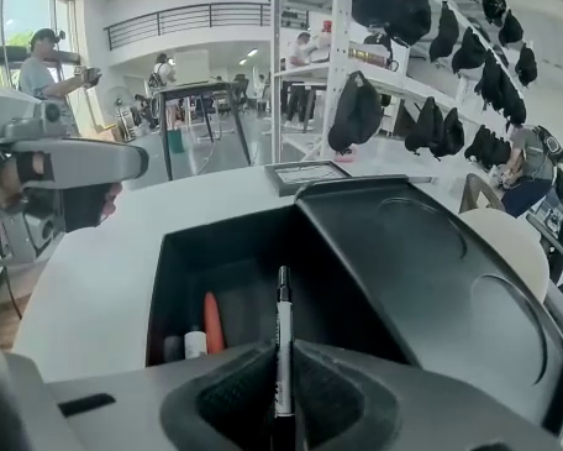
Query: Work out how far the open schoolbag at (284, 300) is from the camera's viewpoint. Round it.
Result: can't see any open schoolbag
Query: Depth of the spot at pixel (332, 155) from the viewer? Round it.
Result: ~64 centimetres
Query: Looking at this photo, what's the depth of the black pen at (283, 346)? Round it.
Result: ~10 centimetres
